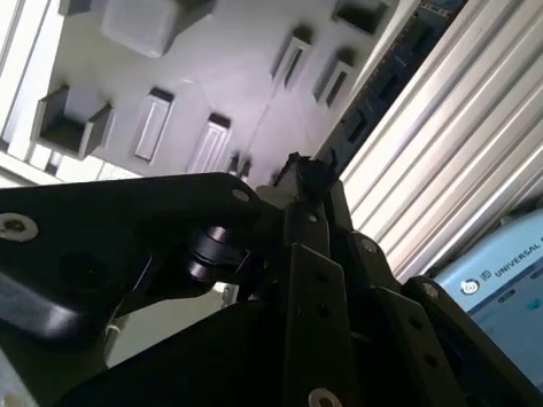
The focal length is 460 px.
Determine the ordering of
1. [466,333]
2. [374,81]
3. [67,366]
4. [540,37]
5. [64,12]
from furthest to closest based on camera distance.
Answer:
[540,37] > [64,12] > [374,81] > [466,333] > [67,366]

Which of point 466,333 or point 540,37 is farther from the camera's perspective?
point 540,37

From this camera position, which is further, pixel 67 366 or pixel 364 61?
pixel 364 61

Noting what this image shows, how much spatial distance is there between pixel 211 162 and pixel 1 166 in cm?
18.5

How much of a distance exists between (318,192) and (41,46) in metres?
0.298

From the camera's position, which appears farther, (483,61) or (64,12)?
(483,61)

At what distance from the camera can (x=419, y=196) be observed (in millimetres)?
394

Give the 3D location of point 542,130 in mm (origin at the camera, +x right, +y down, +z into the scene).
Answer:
(224, -61, 361)

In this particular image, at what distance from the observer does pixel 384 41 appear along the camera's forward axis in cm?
33.3

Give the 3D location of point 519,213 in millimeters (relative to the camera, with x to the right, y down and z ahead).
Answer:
(224, 9, 395)

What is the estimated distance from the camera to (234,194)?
0.111 metres

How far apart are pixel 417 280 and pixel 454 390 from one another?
0.043 meters

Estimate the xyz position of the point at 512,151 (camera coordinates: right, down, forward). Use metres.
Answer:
(0.203, -0.044, 0.371)

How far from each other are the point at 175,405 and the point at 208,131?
1.002 feet

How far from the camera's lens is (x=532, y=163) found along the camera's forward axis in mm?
375

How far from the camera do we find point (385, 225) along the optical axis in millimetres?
410

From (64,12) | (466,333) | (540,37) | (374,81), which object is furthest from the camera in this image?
(540,37)

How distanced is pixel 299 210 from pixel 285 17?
24.2 cm

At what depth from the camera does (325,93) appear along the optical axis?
0.325m

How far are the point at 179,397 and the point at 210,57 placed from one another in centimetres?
30.6

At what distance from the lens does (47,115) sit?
329mm

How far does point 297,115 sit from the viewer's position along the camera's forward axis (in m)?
0.355

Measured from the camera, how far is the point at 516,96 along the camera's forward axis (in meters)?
0.349
